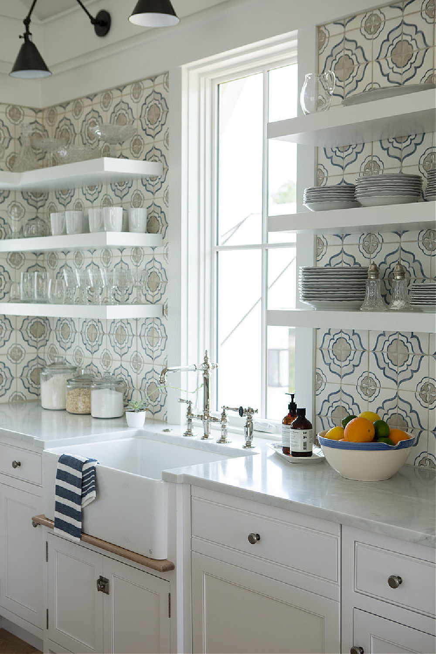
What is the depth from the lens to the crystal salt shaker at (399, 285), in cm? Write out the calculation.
Edges: (399, 260), (399, 310)
Physical size parallel to the image plane ≈ 15.8 cm
Size in the image = 310 - 260 = 50 px
Focal length ≈ 740 px
Distance from the camera = focal length × physical size / size in the image = 740 × 15.8 / 50 = 233.8 cm
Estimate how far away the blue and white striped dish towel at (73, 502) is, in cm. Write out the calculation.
Edges: (77, 457), (73, 540)
Physical size parallel to the image plane ≈ 30.8 cm
Size in the image = √((77 - 73)² + (540 - 457)²) = 83 px
Distance from the camera = focal length × physical size / size in the image = 740 × 30.8 / 83 = 274.6 cm
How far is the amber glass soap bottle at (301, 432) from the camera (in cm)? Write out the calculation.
Edges: (301, 408), (301, 457)
Physical size parallel to the image plane ≈ 16.8 cm
Size in the image = 457 - 408 = 49 px
Distance from the camera = focal length × physical size / size in the image = 740 × 16.8 / 49 = 253.7 cm
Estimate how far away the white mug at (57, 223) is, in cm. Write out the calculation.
Edges: (57, 212), (58, 235)
Physical size parallel to the image plane ≈ 11.7 cm
Size in the image = √((58 - 57)² + (235 - 212)²) = 23 px
Distance from the camera = focal length × physical size / size in the image = 740 × 11.7 / 23 = 376.4 cm
